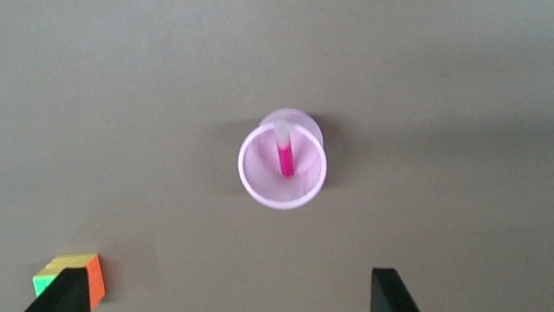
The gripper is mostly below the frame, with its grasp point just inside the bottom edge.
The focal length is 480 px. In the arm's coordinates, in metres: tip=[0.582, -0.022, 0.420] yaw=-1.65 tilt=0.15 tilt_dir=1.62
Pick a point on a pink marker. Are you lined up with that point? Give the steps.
Pink marker: at (280, 126)
Going straight down, the gripper lands at: (302, 132)
Gap right in the picture ~ -0.018 m
Gap up in the picture ~ 0.019 m
Picture right, in the arm's axes = (cos(yaw), sin(yaw)) = (cos(-1.65), sin(-1.65)) = (-0.079, -0.997)
Picture up, in the arm's axes = (-sin(yaw), cos(yaw)) = (0.997, -0.079)
Move = gap right * picture right + gap up * picture up = -0.018 * (-0.079, -0.997) + 0.019 * (0.997, -0.079) = (0.020, 0.016) m
Goal = tip + move = (0.582, -0.022) + (0.020, 0.016) = (0.602, -0.006) m
Distance to move = sqrt(0.020**2 + 0.016**2) = 0.026 m
Lined up (within 0.02 m)? 0.026 >= 0.02, so no
